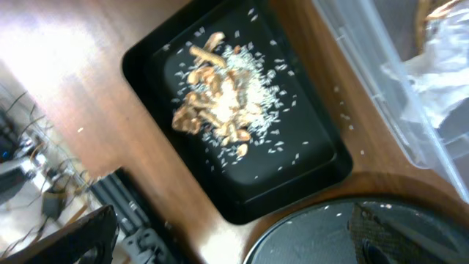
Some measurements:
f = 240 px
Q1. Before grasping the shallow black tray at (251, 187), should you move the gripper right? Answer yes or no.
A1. Yes.

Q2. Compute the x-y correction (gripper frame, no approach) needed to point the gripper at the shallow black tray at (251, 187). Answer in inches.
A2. In the gripper's frame, pointing the fingers straight at the shallow black tray at (251, 187) calls for a shift of 1.0 in right and 6.2 in down.

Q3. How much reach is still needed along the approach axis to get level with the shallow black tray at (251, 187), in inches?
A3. The shallow black tray at (251, 187) is 8.4 in ahead.

